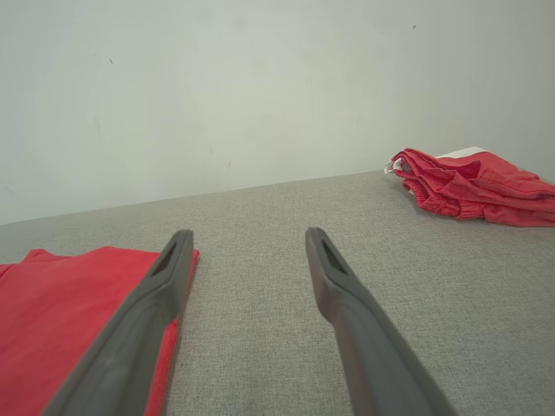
Give the depth of the spot at x=67, y=283 relative to the camera. Report lengths in inches. Answer: 9.1 in
Farther one, the spot at x=442, y=169 or the spot at x=529, y=92? Answer: The spot at x=529, y=92
What's the distance to the spot at x=236, y=102 from the camera position (inches)? Answer: 23.2 in
is the spot at x=344, y=310 closer than 4 in to the camera
(yes/no) Answer: Yes
Check whether the distance from the camera to the spot at x=507, y=85 is below 30 in. (yes/no) Answer: Yes
What distance is the spot at x=337, y=69 from the camera at (inches)? Answer: 22.3 in
Between the spot at x=507, y=85 and the spot at x=344, y=310, what's the distance (inches)? Answer: 27.6 in
